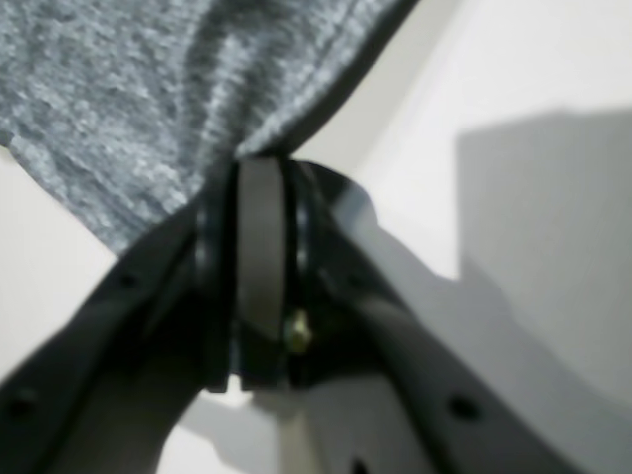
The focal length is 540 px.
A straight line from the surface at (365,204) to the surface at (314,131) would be 0.02 metres long.
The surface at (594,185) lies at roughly 0.08 metres from the camera.
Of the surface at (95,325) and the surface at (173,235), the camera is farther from the surface at (173,235).
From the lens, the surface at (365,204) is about 0.10 metres away.
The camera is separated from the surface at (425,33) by 0.09 metres.
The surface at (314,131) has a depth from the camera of 0.11 metres.
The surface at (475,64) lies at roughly 0.09 metres from the camera.
